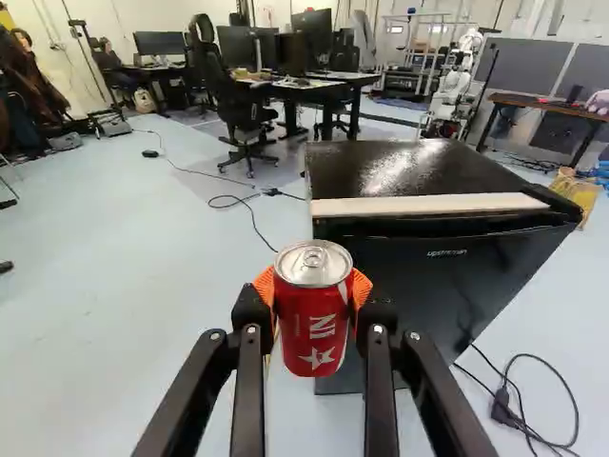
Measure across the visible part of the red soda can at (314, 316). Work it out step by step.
True span ≈ 11.4 cm
Opposite edges: (314, 240), (314, 376)
Span in pixels = 376 - 240 = 136 px
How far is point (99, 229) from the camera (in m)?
1.604
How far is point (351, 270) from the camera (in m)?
0.159
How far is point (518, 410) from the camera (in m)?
0.822
